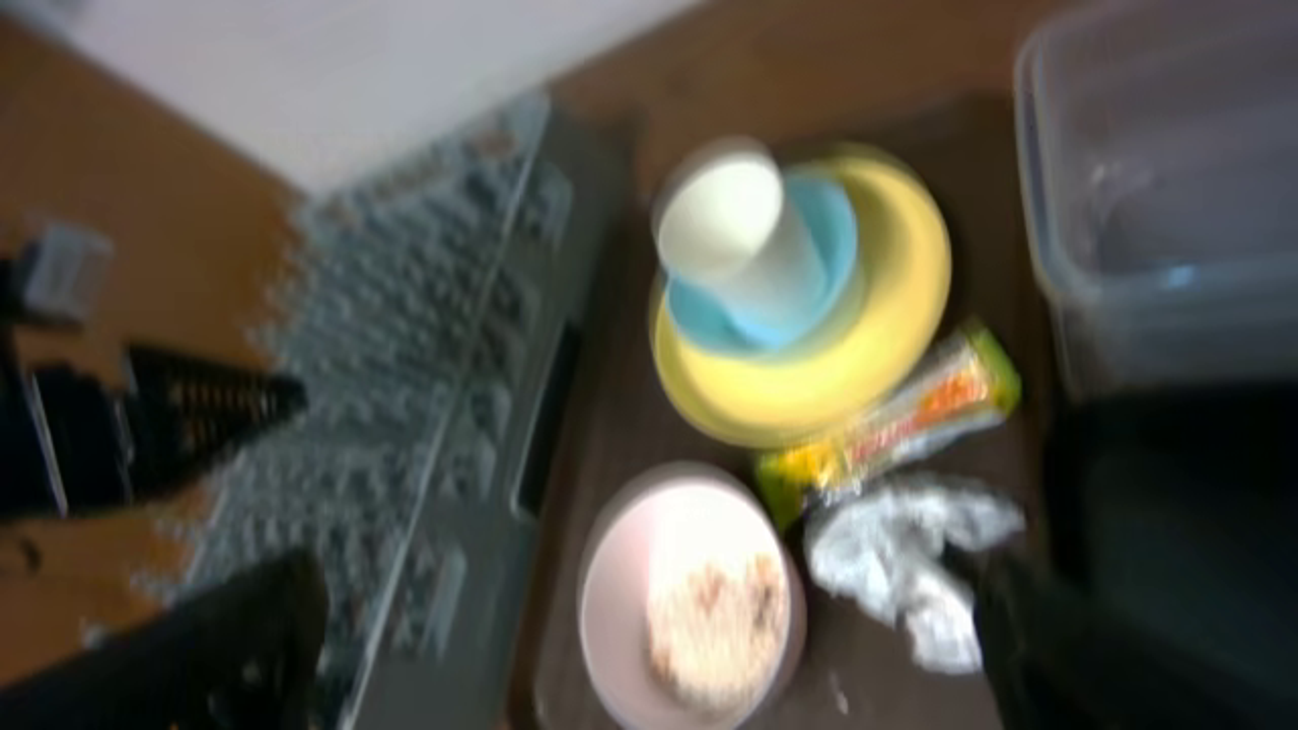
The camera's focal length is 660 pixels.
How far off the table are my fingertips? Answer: ~0.240 metres
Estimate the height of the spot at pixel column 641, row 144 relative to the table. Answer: ~0.000 metres
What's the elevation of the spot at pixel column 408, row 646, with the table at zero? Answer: ~0.069 metres
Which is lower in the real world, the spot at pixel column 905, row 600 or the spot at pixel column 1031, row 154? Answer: The spot at pixel column 905, row 600
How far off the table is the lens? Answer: ~0.320 metres
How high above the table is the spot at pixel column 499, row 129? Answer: ~0.089 metres
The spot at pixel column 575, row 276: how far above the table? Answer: ~0.028 metres
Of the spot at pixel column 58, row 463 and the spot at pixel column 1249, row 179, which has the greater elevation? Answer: The spot at pixel column 58, row 463
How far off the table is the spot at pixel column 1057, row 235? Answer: ~0.099 metres
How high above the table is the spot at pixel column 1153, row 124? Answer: ~0.021 metres
